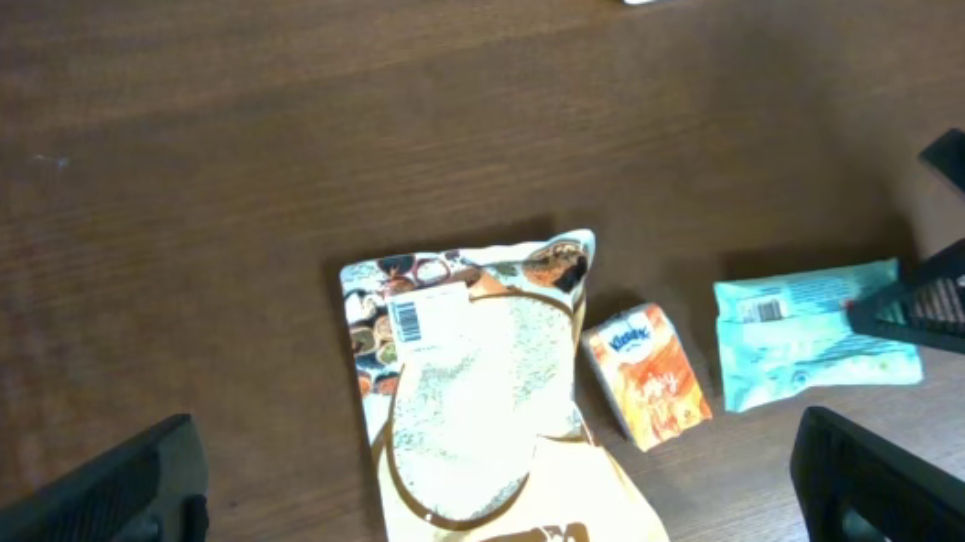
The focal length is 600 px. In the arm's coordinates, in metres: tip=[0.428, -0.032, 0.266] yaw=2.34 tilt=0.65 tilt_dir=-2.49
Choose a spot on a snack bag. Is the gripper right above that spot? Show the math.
Snack bag: pixel (634, 348)
Where the gripper would land: (459, 375)
Offset right in the image ≈ 0.102 m
Offset up in the image ≈ 0.016 m
Image right, in the arm's axes = (cos(yaw), sin(yaw)) = (cos(2.34), sin(2.34)) = (-0.696, 0.718)
Image up, in the arm's axes = (-sin(yaw), cos(yaw)) = (-0.718, -0.696)
Move = offset right × image right + offset up × image up = 0.102 × (-0.696, 0.718) + 0.016 × (-0.718, -0.696) = (-0.082, 0.062) m
Target = tip + move = (0.428, -0.032) + (-0.082, 0.062) = (0.346, 0.030) m
Distance to move = √((-0.082)² + 0.062²) = 0.103 m
Lined up (within 0.02 m)? 0.103 ≥ 0.02, so no
